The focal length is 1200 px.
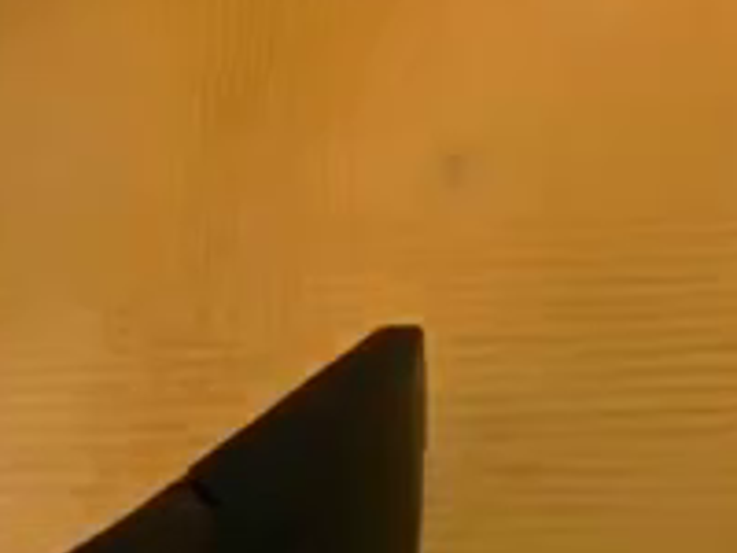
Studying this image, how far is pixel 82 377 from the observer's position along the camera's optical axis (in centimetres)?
14.9

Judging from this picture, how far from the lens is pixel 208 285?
14.8 centimetres

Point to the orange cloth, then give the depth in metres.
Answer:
(595, 134), 0.143 metres

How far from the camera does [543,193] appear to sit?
0.14 meters

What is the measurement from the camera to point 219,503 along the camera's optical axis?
7.2 cm

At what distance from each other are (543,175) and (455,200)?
11 millimetres

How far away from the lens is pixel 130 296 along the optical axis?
15.0 cm

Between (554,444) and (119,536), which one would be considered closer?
(119,536)

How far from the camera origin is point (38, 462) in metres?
0.15

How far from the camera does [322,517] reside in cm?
7.3

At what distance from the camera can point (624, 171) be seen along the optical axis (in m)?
0.14

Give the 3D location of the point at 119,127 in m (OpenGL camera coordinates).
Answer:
(-0.031, 0.019, -0.153)

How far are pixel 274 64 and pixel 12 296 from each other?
0.04 m

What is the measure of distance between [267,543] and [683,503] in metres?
0.08

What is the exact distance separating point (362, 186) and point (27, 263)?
0.04 metres

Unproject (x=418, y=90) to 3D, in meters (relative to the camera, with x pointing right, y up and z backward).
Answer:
(0.006, 0.023, -0.148)
